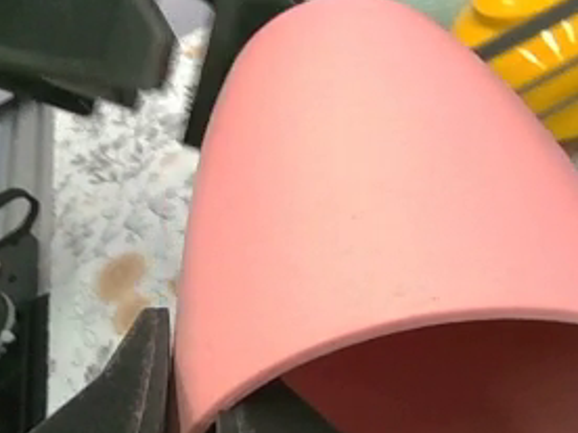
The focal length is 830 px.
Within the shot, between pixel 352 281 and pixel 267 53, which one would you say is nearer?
pixel 352 281

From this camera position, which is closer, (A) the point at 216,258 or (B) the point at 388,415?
(A) the point at 216,258

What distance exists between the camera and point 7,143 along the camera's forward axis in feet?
2.381

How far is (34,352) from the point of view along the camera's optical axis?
519 millimetres

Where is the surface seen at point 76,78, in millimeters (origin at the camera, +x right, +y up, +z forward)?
(-43, 28, 164)

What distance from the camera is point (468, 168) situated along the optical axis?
110 mm

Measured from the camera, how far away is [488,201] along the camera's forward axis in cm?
10.3

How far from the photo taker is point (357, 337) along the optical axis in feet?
0.296

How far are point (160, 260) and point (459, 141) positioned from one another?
42.8cm

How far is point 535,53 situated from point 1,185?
45.7 centimetres

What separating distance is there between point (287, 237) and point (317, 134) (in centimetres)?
2.3

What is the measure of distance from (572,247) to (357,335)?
0.029 m

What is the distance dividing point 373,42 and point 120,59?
49 millimetres

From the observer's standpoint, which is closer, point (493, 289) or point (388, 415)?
point (493, 289)

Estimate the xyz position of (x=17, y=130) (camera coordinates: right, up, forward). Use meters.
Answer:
(-0.249, 0.079, 0.735)

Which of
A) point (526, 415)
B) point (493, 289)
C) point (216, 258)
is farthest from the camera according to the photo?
point (526, 415)

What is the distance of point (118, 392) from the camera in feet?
0.327

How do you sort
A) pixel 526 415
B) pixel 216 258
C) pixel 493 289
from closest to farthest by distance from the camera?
pixel 493 289 < pixel 216 258 < pixel 526 415

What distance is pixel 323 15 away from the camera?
164mm

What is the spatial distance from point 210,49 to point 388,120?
6.41 inches

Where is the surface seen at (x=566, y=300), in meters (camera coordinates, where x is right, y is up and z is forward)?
(0.029, -0.009, 0.090)

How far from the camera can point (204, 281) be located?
0.379 ft

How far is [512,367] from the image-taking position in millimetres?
149
